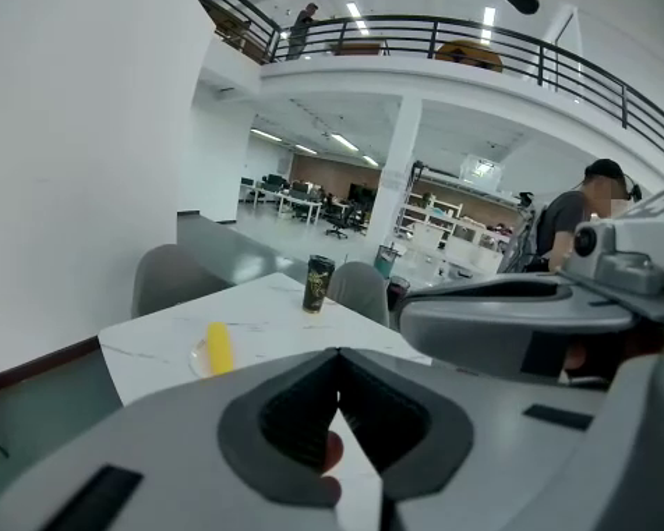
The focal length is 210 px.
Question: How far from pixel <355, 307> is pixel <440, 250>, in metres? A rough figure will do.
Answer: 1.7 m

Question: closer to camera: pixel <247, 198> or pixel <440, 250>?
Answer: pixel <440, 250>

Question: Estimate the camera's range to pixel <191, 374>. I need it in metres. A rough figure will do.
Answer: 0.4 m

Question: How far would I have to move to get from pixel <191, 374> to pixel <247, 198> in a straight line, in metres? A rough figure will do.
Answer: 5.7 m

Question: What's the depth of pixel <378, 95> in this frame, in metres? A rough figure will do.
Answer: 2.0 m

